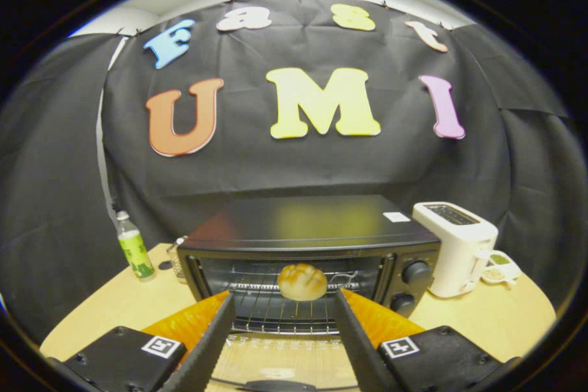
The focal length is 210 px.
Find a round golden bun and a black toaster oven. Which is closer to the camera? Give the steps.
Round golden bun: at (302, 282), depth ≈ 27.3 cm
Black toaster oven: at (313, 249), depth ≈ 21.0 cm
Comparison: 21.0 < 27.3
Answer: black toaster oven
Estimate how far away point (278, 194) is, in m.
0.62
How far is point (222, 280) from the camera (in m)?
0.33
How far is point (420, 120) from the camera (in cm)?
53.1
